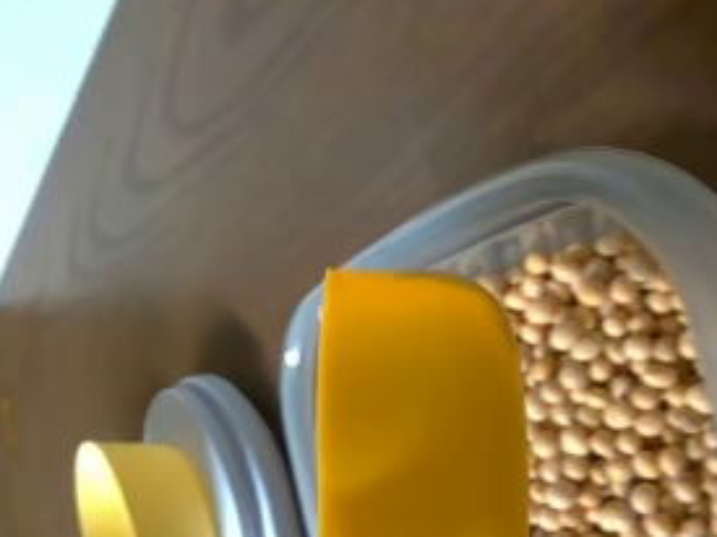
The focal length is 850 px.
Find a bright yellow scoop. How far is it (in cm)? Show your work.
Location: (423, 493)
Opposite edges: (319, 467), (525, 467)
Size in the image = 525 - 319 = 206 px
Real size: about 3.1 cm
Depth = focal length * real size / size in the image = 850 * 3.1 / 206 = 12.8 cm
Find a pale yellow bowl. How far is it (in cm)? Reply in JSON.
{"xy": [144, 507], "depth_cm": 42.1}
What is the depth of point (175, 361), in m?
0.56
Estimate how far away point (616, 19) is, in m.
0.23
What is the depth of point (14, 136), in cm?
71.3
